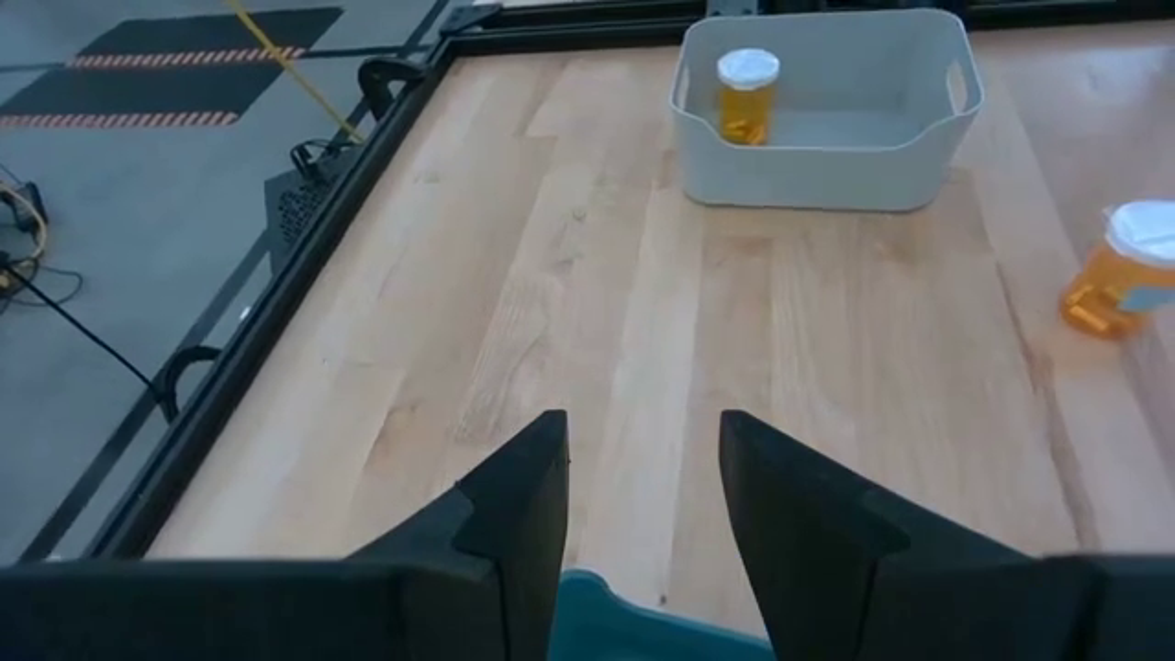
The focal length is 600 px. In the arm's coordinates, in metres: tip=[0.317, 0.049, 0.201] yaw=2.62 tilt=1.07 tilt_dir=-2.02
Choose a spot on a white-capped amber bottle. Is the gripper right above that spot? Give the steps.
White-capped amber bottle: at (1124, 283)
Where the gripper would land: below the picture
Error right in the picture ≈ 0.251 m
Error up in the picture ≈ 0.166 m
Picture right, in the arm's axes = (cos(yaw), sin(yaw)) = (cos(2.62), sin(2.62)) = (-0.867, 0.498)
Picture up, in the arm's axes = (-sin(yaw), cos(yaw)) = (-0.498, -0.867)
Move = error right * picture right + error up * picture up = 0.251 * (-0.867, 0.498) + 0.166 * (-0.498, -0.867) = (-0.300, -0.019) m
New position = tip + move = (0.317, 0.049) + (-0.300, -0.019) = (0.017, 0.030) m
Length of the move = sqrt((-0.300)^2 + (-0.019)^2) = 0.301 m
Lined up (within 0.02 m)? 0.301 >= 0.02, so no
